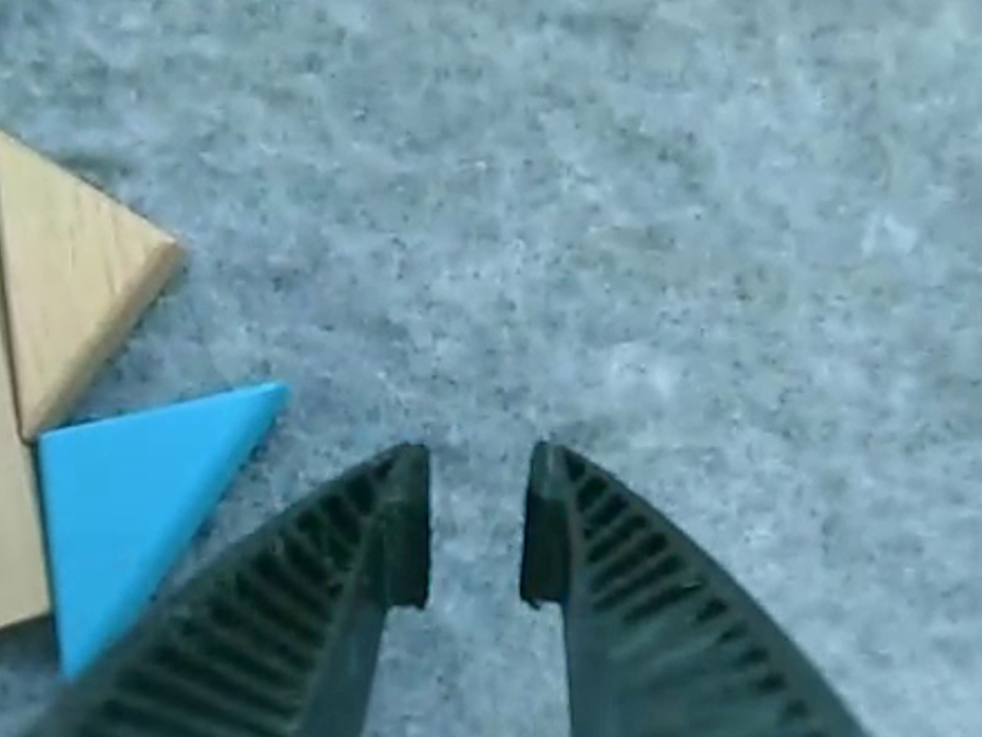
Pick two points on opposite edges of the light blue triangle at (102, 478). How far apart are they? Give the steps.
Physical span ≈ 2.5 cm
Edge pixels: (41, 434), (187, 540)
Span in pixels = √((187 - 41)² + (540 - 434)²) = 180 px
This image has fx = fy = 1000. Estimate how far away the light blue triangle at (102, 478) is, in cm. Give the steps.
Depth = focal length · physical span / span in pixels = 1000 · 2.5 / 180 = 13.9 cm
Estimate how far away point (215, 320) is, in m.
0.151
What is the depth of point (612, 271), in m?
0.152
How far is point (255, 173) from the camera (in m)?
0.156
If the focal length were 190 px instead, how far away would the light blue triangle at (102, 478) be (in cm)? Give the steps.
Depth = focal length · physical span / span in pixels = 190 · 2.5 / 180 = 2.6 cm
